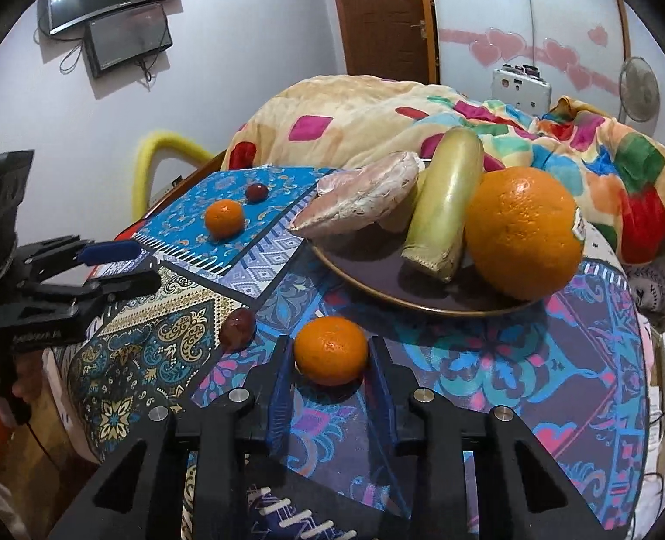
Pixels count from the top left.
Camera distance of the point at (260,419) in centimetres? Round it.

Approx. 7 centimetres

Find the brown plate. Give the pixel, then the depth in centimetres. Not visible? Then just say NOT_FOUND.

(379,290), 13 centimetres

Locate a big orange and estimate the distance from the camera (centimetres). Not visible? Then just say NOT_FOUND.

(521,232), 9 centimetres

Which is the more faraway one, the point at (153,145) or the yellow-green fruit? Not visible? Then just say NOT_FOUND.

The point at (153,145)

